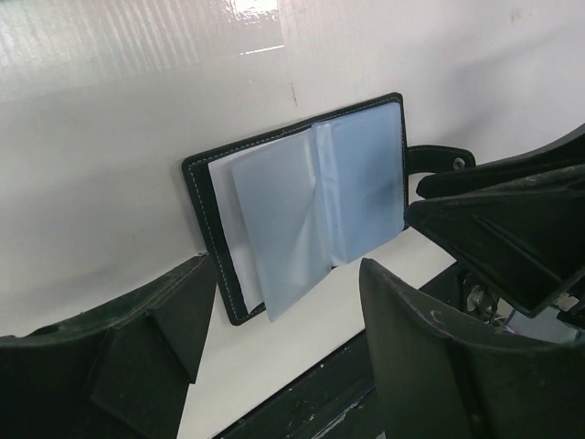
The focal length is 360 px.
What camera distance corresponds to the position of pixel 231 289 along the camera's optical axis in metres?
0.20

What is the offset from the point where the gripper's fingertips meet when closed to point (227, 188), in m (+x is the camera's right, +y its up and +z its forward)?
(-0.031, 0.034, 0.036)

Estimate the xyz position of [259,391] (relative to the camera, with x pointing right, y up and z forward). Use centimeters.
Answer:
(-2.6, -11.5, 24.3)

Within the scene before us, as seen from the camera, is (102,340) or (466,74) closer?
(102,340)

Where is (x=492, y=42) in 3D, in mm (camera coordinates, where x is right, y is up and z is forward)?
(158, 146, 286)

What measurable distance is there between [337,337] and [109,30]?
23.8 centimetres

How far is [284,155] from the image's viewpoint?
0.20 meters

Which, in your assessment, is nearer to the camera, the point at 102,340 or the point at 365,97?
the point at 102,340

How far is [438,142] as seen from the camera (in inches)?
11.02

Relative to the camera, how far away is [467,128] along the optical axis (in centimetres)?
29.8

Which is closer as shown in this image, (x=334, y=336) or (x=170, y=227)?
(x=170, y=227)

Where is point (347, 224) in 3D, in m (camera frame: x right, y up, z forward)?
(0.034, -0.001, 0.236)

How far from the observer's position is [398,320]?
90 millimetres

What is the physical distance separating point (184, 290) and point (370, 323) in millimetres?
63

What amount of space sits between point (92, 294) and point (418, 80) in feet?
0.78

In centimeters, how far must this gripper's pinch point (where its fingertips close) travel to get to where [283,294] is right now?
7.8

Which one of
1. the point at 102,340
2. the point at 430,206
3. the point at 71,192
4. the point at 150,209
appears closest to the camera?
the point at 102,340

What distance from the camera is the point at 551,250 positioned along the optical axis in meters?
0.17

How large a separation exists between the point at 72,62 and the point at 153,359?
0.12 metres

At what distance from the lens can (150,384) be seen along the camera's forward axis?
8.7 cm

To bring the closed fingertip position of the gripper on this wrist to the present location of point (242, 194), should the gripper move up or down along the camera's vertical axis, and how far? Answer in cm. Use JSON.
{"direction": "up", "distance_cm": 3.1}

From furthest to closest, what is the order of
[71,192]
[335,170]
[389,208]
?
[389,208], [335,170], [71,192]

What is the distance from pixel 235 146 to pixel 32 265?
10.3 cm

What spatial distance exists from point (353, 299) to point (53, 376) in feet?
0.78

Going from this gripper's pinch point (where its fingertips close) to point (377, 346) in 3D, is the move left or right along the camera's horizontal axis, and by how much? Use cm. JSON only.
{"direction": "right", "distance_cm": 3.0}

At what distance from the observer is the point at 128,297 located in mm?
95

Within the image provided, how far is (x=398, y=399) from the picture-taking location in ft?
0.29
